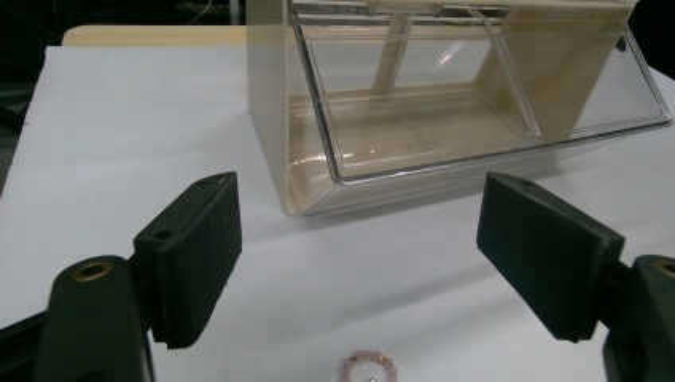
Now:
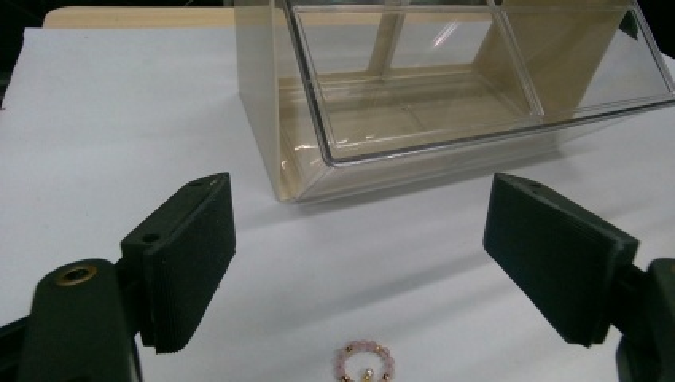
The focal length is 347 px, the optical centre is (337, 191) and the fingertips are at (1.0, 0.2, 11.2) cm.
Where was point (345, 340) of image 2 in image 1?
[349, 350]
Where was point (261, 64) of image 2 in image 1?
[272, 82]
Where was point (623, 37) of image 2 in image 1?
[616, 61]
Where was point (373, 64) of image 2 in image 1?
[378, 82]
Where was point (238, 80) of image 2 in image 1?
[248, 97]
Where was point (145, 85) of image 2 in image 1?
[159, 101]
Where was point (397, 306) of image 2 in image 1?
[400, 318]
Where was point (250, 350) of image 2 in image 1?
[259, 359]
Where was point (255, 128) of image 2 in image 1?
[264, 143]
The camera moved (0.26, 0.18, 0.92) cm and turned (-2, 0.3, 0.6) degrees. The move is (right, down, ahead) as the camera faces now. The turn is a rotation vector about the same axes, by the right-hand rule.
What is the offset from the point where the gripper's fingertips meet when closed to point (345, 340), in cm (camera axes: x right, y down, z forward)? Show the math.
Match in image 1: (349, 350)
Lens distortion: small
With the camera's turn undone = (349, 350) rotated by (2, -0.3, -0.6) degrees = (349, 335)
Parallax in y = 335 - 340 = -5 px, too small to triangulate
Depth by eye ≈ 17.8 cm
Right of the camera = (x - centre x) × depth / focal length = (345 - 337) × 17.8 / 347 = 0.4 cm
Down from the camera = (y - centre y) × depth / focal length = (340 - 191) × 17.8 / 347 = 7.6 cm
Offset = (right, down, depth) - fingertips = (0.4, 7.6, 17.8) - (1.0, 0.2, 11.2) = (-0.6, 7.4, 6.6) cm
Would closing now pinch that exact spot? no
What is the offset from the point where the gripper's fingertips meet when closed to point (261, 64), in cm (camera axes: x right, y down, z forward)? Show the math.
Match in image 1: (272, 82)
Lens distortion: small
With the camera's turn undone = (272, 82) rotated by (2, -0.3, -0.6) degrees = (268, 69)
Parallax in x = 268 - 261 = 7 px, too small to triangulate
Depth by eye ≈ 19.7 cm
Right of the camera = (x - centre x) × depth / focal length = (261 - 337) × 19.7 / 347 = -4.3 cm
Down from the camera = (y - centre y) × depth / focal length = (64 - 191) × 19.7 / 347 = -7.2 cm
Offset = (right, down, depth) - fingertips = (-4.3, -7.2, 19.7) - (1.0, 0.2, 11.2) = (-5.3, -7.4, 8.5) cm
Would closing now pinch that exact spot? no
